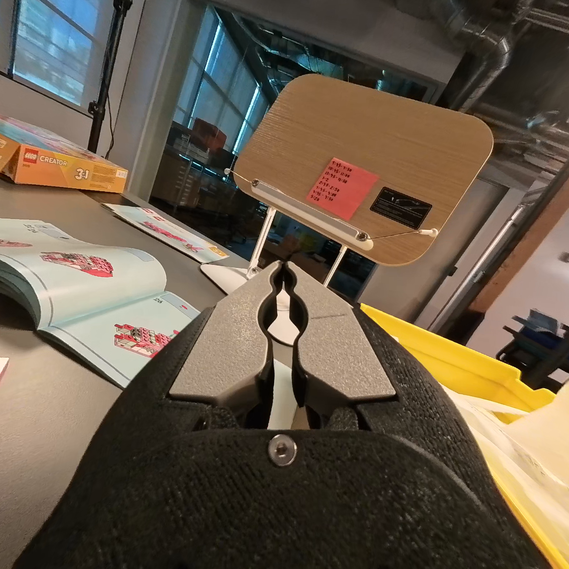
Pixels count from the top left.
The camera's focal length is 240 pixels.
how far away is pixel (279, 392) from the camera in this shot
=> Around 9.0 in.
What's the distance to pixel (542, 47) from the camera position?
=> Around 80.8 in.
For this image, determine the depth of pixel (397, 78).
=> Around 116.3 in.
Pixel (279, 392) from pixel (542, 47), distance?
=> Around 141.2 in.
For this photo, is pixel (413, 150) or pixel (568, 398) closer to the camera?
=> Pixel (568, 398).
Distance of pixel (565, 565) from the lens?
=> Around 2.7 in.
